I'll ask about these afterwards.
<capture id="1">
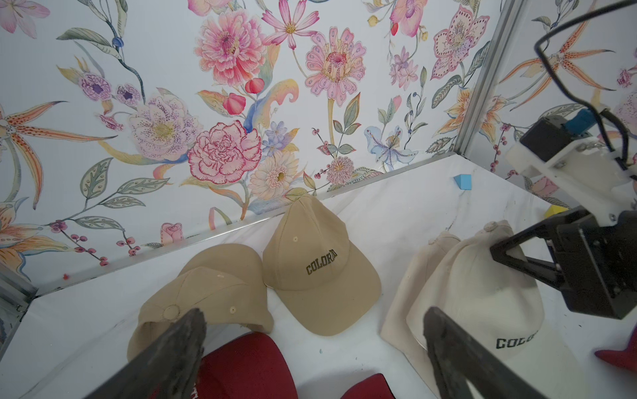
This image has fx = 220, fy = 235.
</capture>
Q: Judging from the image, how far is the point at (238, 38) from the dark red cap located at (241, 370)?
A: 18.8 inches
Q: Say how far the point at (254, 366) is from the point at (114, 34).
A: 18.9 inches
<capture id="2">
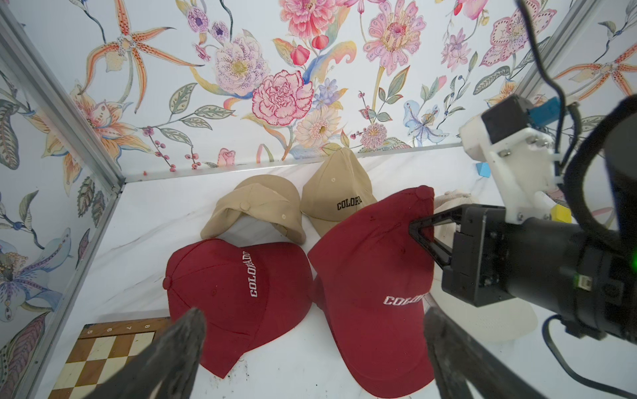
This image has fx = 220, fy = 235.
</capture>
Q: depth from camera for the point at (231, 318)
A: 12.3 inches
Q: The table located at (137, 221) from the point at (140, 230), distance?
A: 1.0 inches
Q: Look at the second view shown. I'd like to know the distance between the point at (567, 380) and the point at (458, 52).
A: 26.6 inches
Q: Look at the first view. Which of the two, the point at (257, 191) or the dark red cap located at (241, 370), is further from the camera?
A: the point at (257, 191)
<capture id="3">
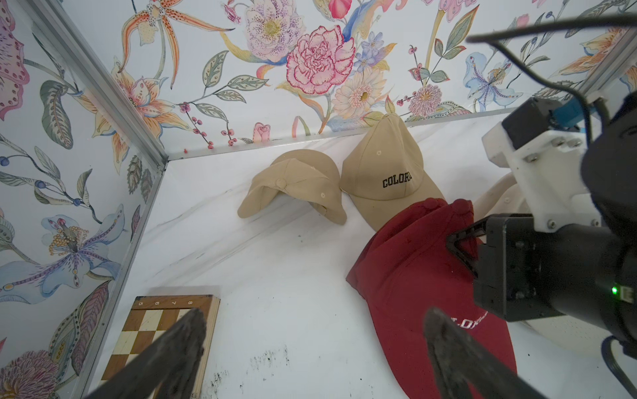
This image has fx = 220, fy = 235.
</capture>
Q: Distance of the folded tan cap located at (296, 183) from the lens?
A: 14.0 inches
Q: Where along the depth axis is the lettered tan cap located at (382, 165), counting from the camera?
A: 16.1 inches
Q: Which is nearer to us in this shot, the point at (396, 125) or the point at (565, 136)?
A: the point at (565, 136)
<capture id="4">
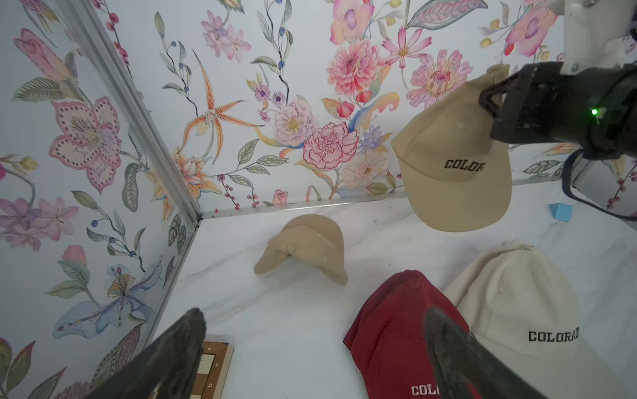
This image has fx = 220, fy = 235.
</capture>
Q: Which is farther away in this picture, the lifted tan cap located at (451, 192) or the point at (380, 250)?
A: the point at (380, 250)
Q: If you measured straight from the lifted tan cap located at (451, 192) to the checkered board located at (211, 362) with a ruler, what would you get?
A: 18.3 inches
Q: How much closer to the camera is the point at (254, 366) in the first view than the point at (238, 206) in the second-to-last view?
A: 6.9 inches
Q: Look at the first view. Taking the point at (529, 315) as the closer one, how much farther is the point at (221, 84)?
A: 6.4 inches
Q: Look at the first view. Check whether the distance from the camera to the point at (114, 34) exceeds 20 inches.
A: nope
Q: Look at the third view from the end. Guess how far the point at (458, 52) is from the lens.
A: 23.6 inches
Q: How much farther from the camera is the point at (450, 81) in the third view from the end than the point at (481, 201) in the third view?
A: 10.6 inches
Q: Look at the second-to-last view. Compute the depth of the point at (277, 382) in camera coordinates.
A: 11.7 inches
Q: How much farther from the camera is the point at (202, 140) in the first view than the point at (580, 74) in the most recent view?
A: 10.3 inches
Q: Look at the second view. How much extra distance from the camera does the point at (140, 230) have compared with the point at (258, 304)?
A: 4.6 inches
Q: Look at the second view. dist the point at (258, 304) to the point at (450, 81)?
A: 29.1 inches
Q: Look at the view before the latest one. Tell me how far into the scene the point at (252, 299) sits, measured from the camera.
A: 14.1 inches
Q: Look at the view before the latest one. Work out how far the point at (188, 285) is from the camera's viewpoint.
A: 14.8 inches
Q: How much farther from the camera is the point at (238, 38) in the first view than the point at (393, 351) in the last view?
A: 3.1 inches
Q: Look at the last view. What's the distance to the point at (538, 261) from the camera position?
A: 14.3 inches
